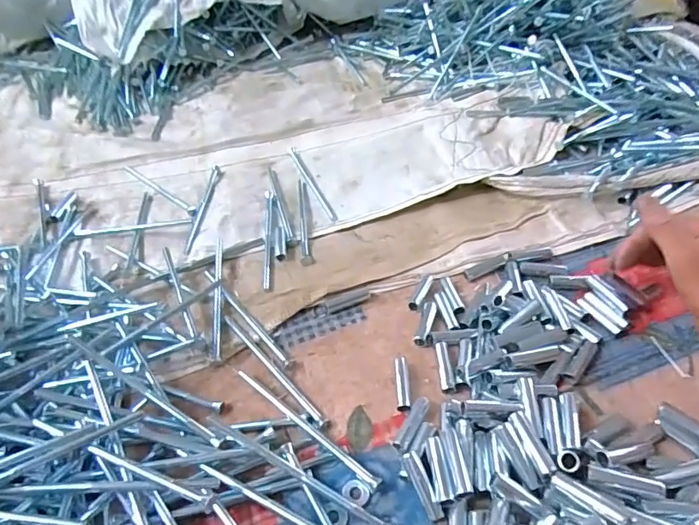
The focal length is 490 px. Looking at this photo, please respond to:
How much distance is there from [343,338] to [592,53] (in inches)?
21.41

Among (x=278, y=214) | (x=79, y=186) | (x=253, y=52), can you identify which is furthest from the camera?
(x=253, y=52)

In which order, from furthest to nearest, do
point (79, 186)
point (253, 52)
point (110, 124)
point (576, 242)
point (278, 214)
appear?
point (253, 52) → point (110, 124) → point (79, 186) → point (278, 214) → point (576, 242)

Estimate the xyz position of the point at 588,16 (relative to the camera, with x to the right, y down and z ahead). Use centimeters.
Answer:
(31.8, -32.7, 64.8)

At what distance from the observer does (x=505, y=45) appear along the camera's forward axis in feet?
2.36

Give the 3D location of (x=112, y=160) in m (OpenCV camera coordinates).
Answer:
(-0.308, -0.132, 0.633)

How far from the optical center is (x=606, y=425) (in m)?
0.35

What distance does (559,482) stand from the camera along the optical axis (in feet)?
0.99

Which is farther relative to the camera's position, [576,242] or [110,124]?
[110,124]

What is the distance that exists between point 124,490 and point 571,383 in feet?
1.08

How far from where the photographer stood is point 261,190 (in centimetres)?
57.7

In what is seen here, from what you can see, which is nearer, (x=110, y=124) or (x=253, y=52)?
(x=110, y=124)

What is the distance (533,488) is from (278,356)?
8.54 inches

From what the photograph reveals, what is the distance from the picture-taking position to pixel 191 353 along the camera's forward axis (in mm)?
428

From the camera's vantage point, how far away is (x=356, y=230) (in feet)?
1.74

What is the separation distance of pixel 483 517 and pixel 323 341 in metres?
0.19

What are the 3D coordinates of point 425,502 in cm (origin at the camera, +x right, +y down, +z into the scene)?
(4.9, 15.4, 31.2)

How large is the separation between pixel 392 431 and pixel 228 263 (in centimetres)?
24.0

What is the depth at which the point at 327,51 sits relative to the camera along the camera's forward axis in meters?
0.84

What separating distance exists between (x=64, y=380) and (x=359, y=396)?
233mm

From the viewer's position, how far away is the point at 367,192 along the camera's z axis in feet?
1.89

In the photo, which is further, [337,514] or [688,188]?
[688,188]

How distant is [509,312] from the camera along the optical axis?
0.42m
